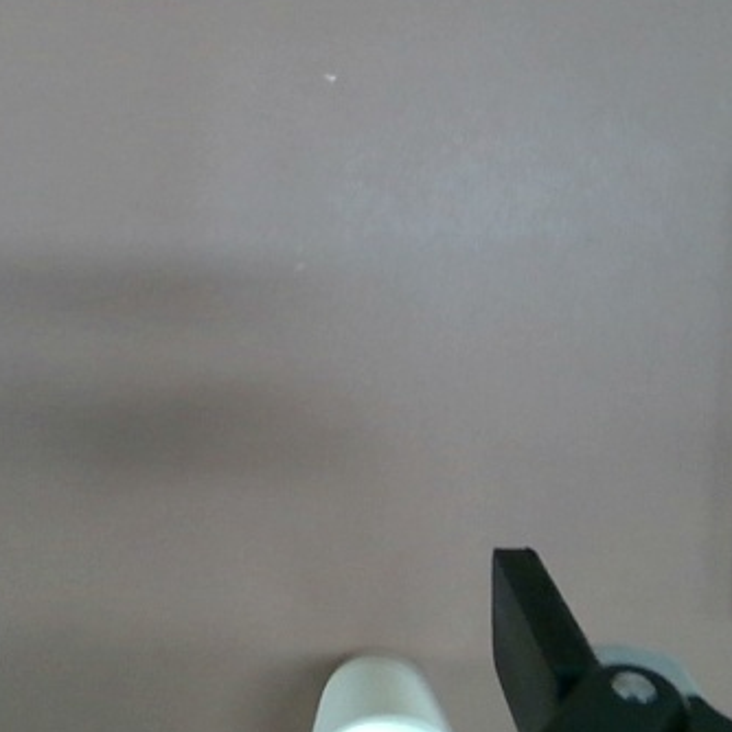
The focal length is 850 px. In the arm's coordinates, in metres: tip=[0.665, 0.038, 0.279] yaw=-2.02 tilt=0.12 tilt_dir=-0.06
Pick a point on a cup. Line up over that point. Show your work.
Cup: pixel (375, 726)
Spot straight below the gripper: (297, 367)
Gap right in the image ≈ 0.035 m
Gap up in the image ≈ -0.148 m
Image right, in the arm's axes = (cos(yaw), sin(yaw)) = (cos(-2.02), sin(-2.02)) = (-0.434, -0.901)
Image up, in the arm's axes = (-sin(yaw), cos(yaw)) = (0.901, -0.434)
Move = gap right × image right + gap up × image up = 0.035 × (-0.434, -0.901) + (-0.148) × (0.901, -0.434) = (-0.149, 0.033) m
Target = tip + move = (0.665, 0.038) + (-0.149, 0.033) = (0.516, 0.071) m
Distance to move = √((-0.149)² + 0.033²) = 0.153 m
Lined up already (within 0.02 m)? 0.153 ≥ 0.02, so no
